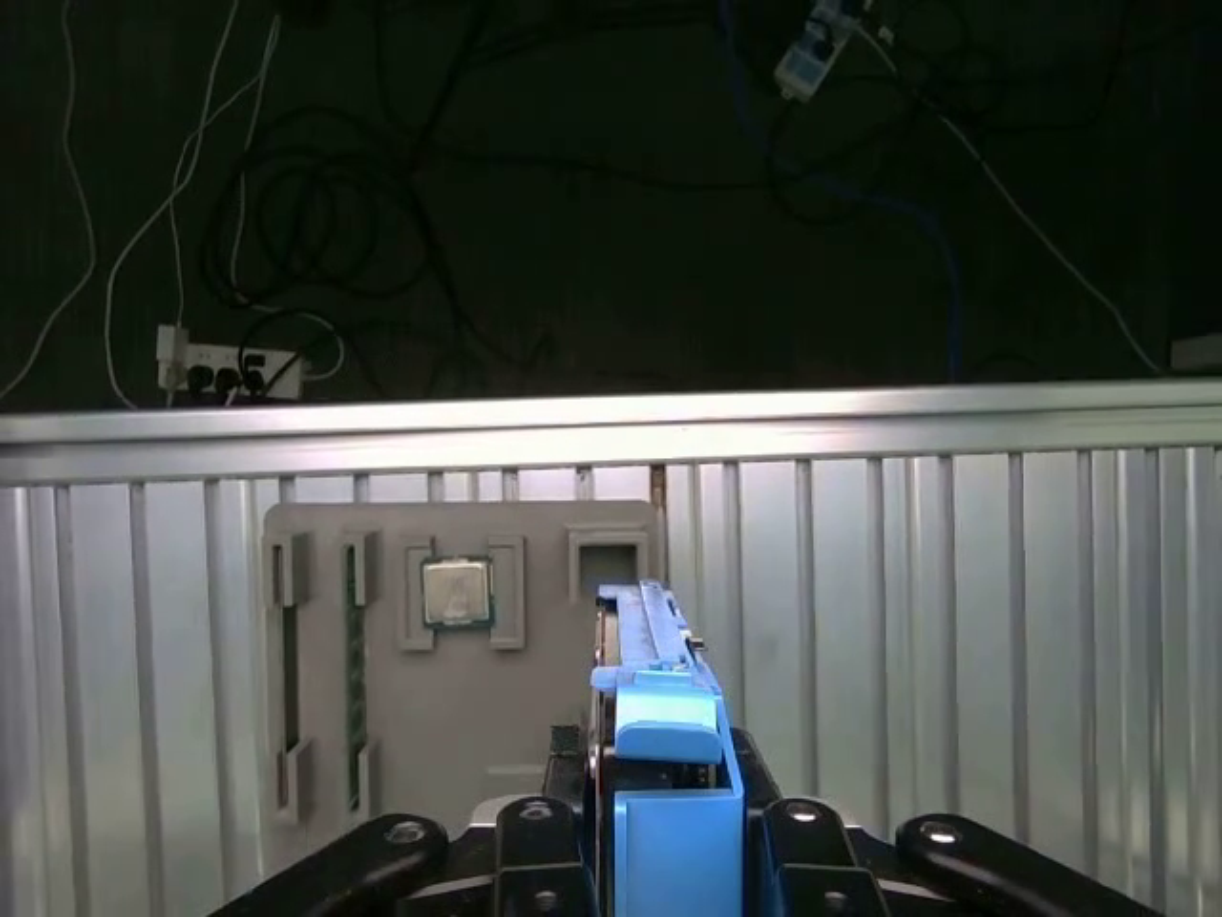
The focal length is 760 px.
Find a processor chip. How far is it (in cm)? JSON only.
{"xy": [461, 595], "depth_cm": 38.5}
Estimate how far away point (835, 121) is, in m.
1.235
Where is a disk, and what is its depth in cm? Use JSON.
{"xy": [648, 660], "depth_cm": 15.9}
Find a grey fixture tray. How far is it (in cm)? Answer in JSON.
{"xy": [384, 690], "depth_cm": 39.4}
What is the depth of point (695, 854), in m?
0.117
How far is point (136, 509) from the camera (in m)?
0.401
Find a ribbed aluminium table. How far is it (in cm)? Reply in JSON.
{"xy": [955, 612], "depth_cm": 41.6}
